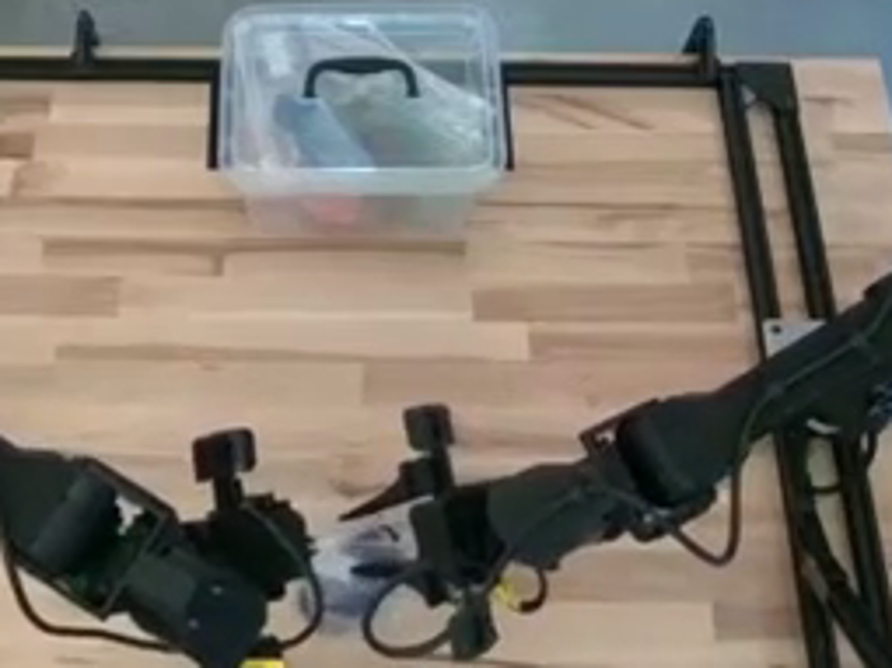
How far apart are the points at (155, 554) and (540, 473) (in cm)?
25.1
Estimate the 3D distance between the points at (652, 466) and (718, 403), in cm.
6.1
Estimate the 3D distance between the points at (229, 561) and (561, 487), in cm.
23.4
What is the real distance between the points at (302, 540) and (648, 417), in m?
0.251
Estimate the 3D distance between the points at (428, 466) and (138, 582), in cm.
23.4
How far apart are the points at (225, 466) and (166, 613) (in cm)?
15.7
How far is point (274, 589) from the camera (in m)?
0.817
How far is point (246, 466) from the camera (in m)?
0.819
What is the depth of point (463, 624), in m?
0.786
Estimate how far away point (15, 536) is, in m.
0.675
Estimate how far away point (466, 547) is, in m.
0.752
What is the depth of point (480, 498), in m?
0.777
